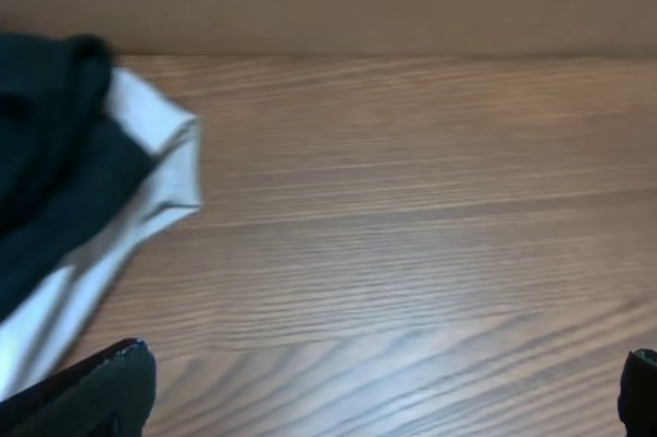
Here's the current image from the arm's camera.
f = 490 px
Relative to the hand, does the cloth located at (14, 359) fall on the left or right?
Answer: Looks like left.
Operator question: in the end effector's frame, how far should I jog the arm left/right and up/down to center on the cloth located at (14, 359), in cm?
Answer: You'd move 16.9 cm left and 9.1 cm down.
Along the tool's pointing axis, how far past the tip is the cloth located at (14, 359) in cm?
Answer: Approx. 9.2 cm.
